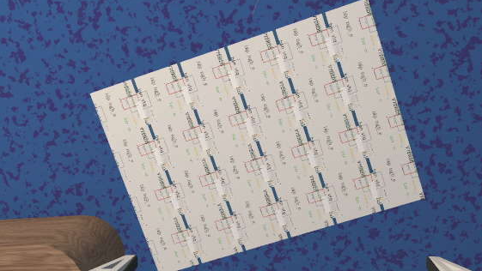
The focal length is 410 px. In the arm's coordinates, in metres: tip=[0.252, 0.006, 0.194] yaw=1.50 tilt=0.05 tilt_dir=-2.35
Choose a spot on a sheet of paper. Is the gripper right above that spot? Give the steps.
Sheet of paper: pixel (261, 140)
Where the gripper would land: (291, 145)
Gap right in the picture ≈ -0.030 m
Gap up in the picture ≈ 0.005 m
Picture right, in the arm's axes = (cos(yaw), sin(yaw)) = (cos(1.50), sin(1.50)) = (0.071, 0.997)
Picture up, in the arm's axes = (-sin(yaw), cos(yaw)) = (-0.997, 0.071)
Move = gap right × picture right + gap up × picture up = -0.030 × (0.071, 0.997) + 0.005 × (-0.997, 0.071) = (-0.007, -0.030) m
Goal = tip + move = (0.252, 0.006) + (-0.007, -0.030) = (0.245, -0.024) m
Distance to move = √((-0.007)² + (-0.030)²) = 0.031 m
Lined up (within 0.02 m)? 0.031 ≥ 0.02, so no
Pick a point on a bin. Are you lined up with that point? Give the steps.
Bin: pixel (76, 249)
Where the gripper would land: (291, 145)
Gap right in the picture ≈ -0.198 m
Gap up in the picture ≈ -0.088 m
Picture right, in the arm's axes = (cos(yaw), sin(yaw)) = (cos(1.50), sin(1.50)) = (0.071, 0.997)
Picture up, in the arm's axes = (-sin(yaw), cos(yaw)) = (-0.997, 0.071)
Move = gap right × picture right + gap up × picture up = -0.198 × (0.071, 0.997) + (-0.088) × (-0.997, 0.071) = (0.074, -0.204) m
Goal = tip + move = (0.252, 0.006) + (0.074, -0.204) = (0.326, -0.198) m
Distance to move = √(0.074² + (-0.204)²) = 0.217 m
Lined up (within 0.02 m)? 0.217 ≥ 0.02, so no
